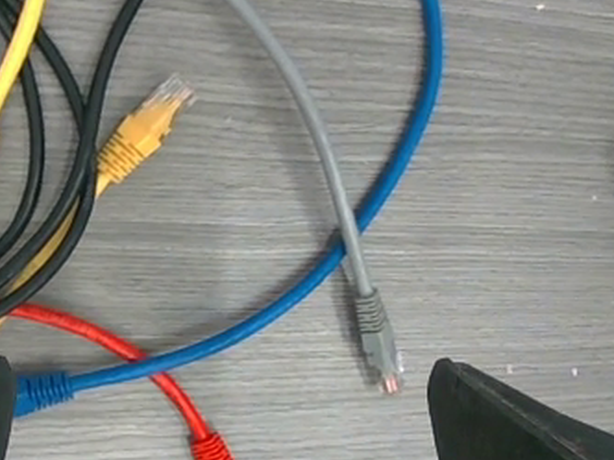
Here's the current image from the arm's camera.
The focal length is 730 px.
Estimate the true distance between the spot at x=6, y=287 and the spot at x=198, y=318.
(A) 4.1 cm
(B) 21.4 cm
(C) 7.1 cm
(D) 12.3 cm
C

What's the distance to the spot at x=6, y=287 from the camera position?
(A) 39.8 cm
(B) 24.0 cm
B

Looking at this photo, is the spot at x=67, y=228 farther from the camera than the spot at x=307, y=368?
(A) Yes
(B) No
B

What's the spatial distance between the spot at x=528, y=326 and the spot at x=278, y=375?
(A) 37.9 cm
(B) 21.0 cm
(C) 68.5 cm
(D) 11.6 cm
D

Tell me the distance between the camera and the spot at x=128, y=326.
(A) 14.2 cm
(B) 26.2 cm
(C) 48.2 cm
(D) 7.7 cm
B

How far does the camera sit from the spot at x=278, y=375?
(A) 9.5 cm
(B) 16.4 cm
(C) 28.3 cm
C

